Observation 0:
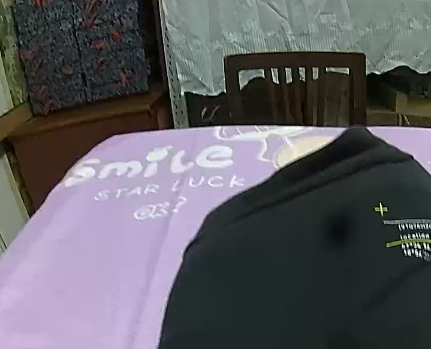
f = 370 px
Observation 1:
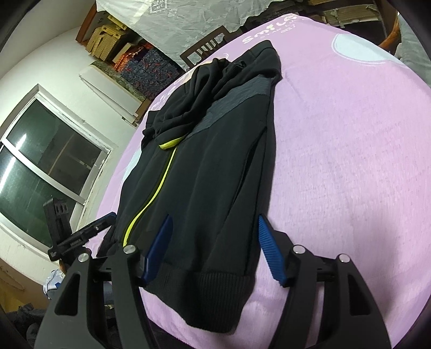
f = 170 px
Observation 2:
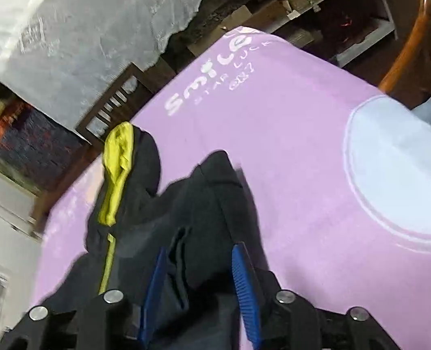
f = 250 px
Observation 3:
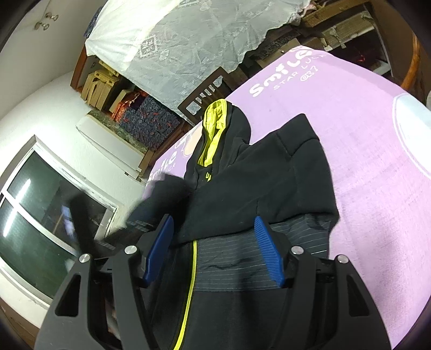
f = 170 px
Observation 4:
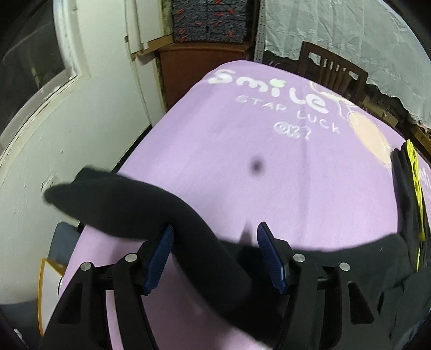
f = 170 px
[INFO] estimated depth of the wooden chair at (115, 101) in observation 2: 36 inches
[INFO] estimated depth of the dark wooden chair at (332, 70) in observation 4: 18 inches
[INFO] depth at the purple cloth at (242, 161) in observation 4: 7 inches
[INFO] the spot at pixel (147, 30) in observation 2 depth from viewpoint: 36 inches
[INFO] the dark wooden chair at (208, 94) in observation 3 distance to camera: 35 inches
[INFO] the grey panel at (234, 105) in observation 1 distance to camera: 8 inches
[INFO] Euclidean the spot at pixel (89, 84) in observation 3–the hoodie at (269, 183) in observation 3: 70 inches
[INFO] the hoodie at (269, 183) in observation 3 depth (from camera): 7 inches
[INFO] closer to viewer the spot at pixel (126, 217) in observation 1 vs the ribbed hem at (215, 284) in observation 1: The ribbed hem at (215, 284) in observation 1
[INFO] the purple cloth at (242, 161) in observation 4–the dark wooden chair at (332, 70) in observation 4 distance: 29 inches
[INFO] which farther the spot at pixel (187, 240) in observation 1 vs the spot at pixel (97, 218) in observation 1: The spot at pixel (97, 218) in observation 1
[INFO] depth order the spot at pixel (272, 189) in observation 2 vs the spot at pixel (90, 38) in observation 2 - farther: The spot at pixel (90, 38) in observation 2
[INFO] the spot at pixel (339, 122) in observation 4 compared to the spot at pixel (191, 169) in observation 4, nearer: The spot at pixel (191, 169) in observation 4
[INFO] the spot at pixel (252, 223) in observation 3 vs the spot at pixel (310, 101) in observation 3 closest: The spot at pixel (252, 223) in observation 3
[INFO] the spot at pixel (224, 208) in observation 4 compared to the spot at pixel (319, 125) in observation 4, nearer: The spot at pixel (224, 208) in observation 4
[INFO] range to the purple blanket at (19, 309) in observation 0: 11 inches
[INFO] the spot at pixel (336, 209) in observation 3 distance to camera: 5 inches
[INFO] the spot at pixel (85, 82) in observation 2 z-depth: 38 inches
